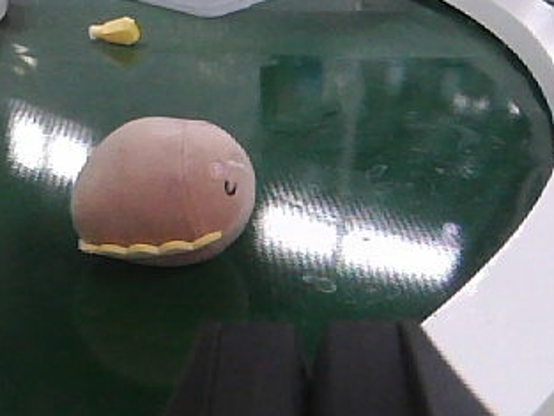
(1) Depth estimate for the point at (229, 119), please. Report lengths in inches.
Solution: 25.7in
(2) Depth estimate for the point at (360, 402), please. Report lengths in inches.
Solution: 3.9in
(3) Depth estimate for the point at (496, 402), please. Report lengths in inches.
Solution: 12.6in
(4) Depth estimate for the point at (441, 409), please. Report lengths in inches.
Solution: 3.7in
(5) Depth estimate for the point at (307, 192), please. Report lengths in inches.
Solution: 21.6in
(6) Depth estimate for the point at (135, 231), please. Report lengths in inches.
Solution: 16.9in
